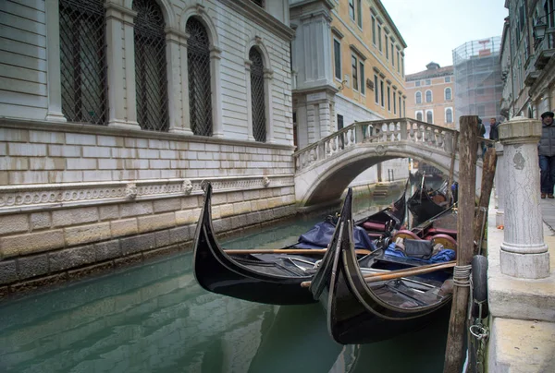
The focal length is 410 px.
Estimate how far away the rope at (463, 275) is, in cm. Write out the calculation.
Edge pixels: (462, 265), (462, 286)
Actual size ~ 10.9 cm
Size in the image = 286 - 265 = 21 px
Depth = focal length * actual size / size in the image = 410 * 10.9 / 21 = 212.8 cm
